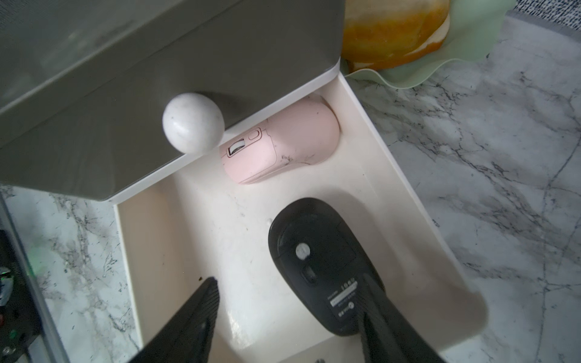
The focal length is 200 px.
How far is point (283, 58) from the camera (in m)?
0.108
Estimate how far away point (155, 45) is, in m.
0.076
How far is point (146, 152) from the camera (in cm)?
12.1
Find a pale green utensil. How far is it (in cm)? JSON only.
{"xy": [477, 17], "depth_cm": 22.9}
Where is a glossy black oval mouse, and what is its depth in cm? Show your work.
Location: (319, 257)
Edge pixels: (292, 289), (359, 243)
Apparent span = sqrt((359 - 292)^2 + (289 - 243)^2) = 81 px
True span: about 5.6 cm
Distance = focal length * true span / apparent span = 200 * 5.6 / 81 = 13.8 cm
